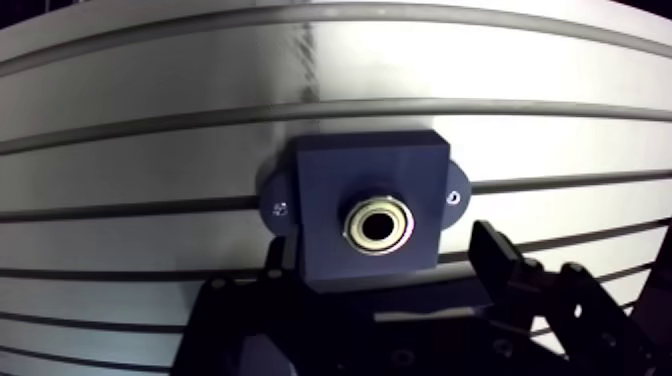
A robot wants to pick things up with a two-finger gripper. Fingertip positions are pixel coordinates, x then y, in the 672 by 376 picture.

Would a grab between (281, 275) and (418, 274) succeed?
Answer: No

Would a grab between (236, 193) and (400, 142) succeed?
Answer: No

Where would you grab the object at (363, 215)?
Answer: [[286, 206], [447, 195]]

